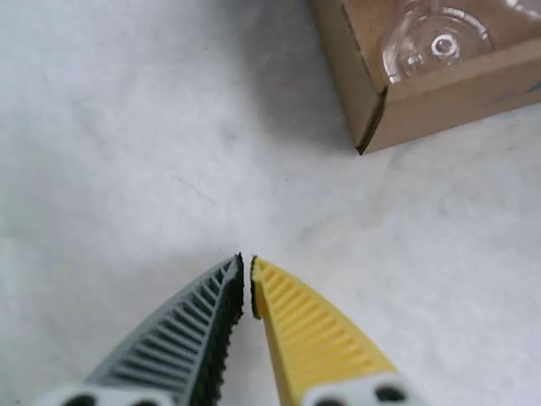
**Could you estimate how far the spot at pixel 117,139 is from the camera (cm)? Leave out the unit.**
15.1

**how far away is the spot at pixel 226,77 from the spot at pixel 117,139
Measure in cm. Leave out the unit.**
4.9

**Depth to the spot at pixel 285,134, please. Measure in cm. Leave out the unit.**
14.5

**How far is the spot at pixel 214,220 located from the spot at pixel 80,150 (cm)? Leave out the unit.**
6.0

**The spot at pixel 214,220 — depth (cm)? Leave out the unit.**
14.5

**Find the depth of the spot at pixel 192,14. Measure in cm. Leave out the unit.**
15.2

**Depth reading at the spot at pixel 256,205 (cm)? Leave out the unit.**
14.4

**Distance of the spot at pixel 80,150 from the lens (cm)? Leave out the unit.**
15.2

